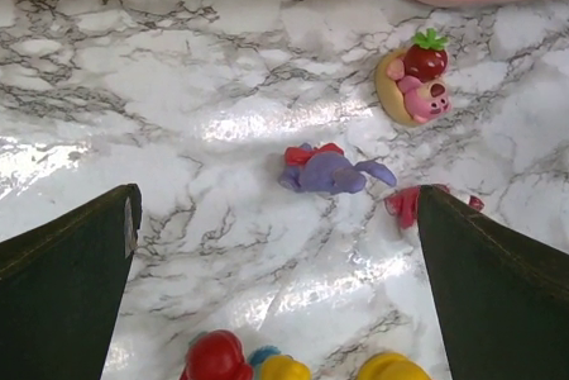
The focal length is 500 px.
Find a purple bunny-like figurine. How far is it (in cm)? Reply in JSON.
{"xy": [324, 169], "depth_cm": 31.3}
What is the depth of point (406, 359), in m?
0.36
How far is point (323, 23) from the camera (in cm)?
38.1
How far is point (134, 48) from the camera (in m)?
0.32
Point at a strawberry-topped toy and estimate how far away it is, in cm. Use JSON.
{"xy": [411, 90], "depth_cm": 37.0}
